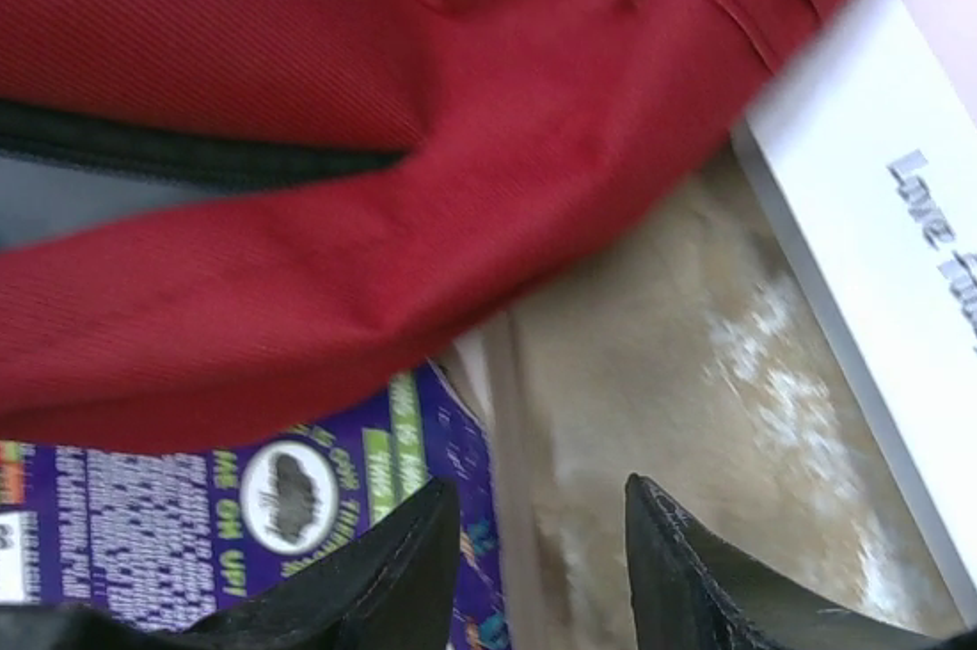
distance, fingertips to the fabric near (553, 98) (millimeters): 78
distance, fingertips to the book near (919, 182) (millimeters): 93
